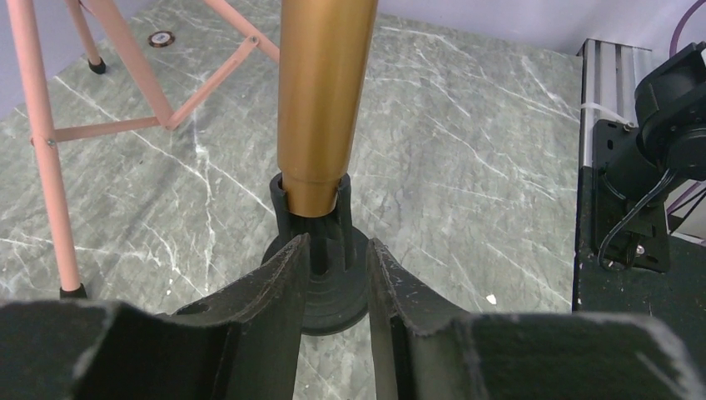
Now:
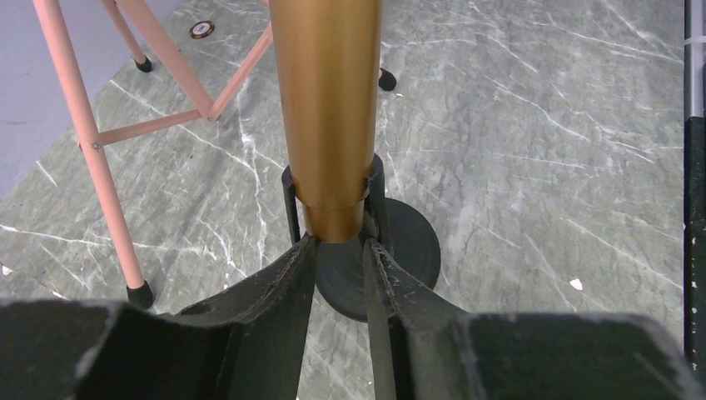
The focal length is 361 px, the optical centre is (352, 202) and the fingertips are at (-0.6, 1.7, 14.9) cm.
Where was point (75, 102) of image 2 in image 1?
[35, 98]
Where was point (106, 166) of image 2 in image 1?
[57, 163]
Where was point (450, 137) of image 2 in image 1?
[393, 166]
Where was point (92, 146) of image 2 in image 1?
[46, 142]
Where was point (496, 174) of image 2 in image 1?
[431, 201]
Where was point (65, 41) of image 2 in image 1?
[32, 36]
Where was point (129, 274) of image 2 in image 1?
[66, 275]
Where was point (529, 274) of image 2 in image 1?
[453, 289]
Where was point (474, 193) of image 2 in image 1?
[410, 216]
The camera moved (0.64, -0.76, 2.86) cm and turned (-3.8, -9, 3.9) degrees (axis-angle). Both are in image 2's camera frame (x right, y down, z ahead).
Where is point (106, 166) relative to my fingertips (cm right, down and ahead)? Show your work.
In image 1: (57, 163)
Lens distortion: small
Corrected for the turn = (57, 163) rotated by (3.8, 9, -3.9) degrees = (137, 160)
Shift in x = 137 - 106 = 31 px
Pixels from centre = 137 - 352 = -215 px
Depth = (focal length * move right - pixels from centre * move ahead) / shift = (361 * 0.64 - (-215) * 2.86) / 31 = (231.04 - (-614.9)) / 31 = 845.94 / 31 = 27.3 cm
Right of the camera ≈ -18.9 cm
Down from the camera ≈ -2.8 cm
Offset = (right, down, depth) - fingertips = (-18.9, -2.8, 27.3) - (-0.6, 1.7, 14.9) = (-18.3, -4.5, 12.4) cm
Between the fingers? no
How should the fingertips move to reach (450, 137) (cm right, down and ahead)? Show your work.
In image 1: (393, 166)
Lens distortion: small
Corrected for the turn = (393, 166) rotated by (3.8, 9, -3.9) degrees = (449, 135)
Shift in y = 135 - 137 = -2 px, too small to triangulate
Depth ≈ 37.9 cm
Right of the camera = (x - centre x) * depth / focal length = (450 - 352) * 37.9 / 361 = 10.3 cm
Down from the camera = (y - centre y) * depth / focal length = (137 - 202) * 37.9 / 361 = -6.8 cm
Offset = (right, down, depth) - fingertips = (10.3, -6.8, 37.9) - (-0.6, 1.7, 14.9) = (10.9, -8.5, 23.0) cm
Between the fingers? no
